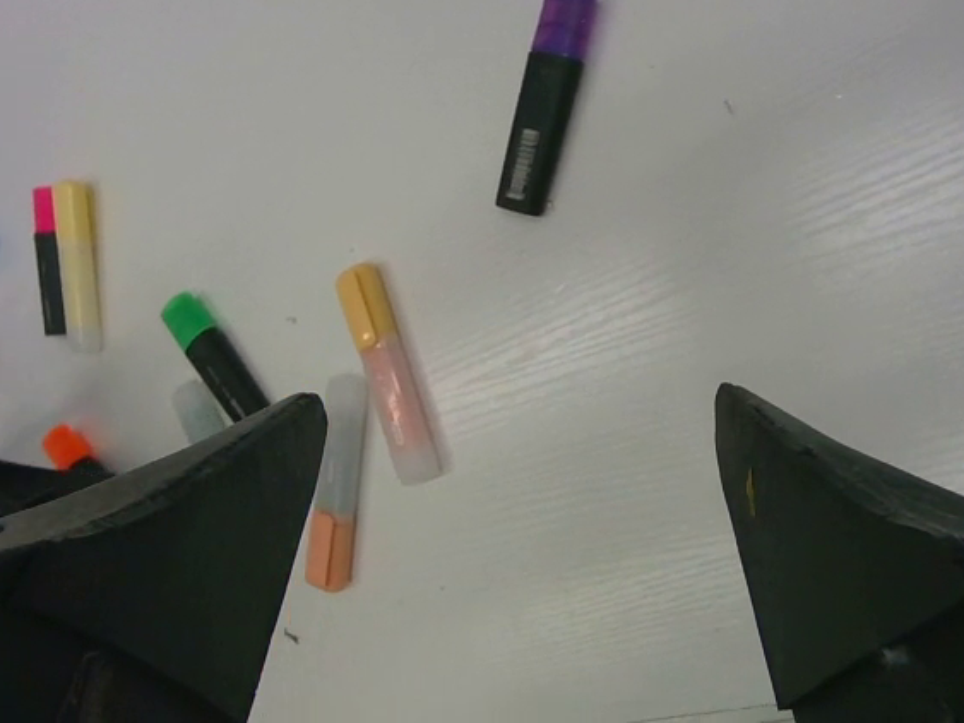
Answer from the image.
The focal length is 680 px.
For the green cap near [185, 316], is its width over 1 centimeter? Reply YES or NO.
YES.

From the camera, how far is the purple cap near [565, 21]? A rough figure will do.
Roughly 30 centimeters.

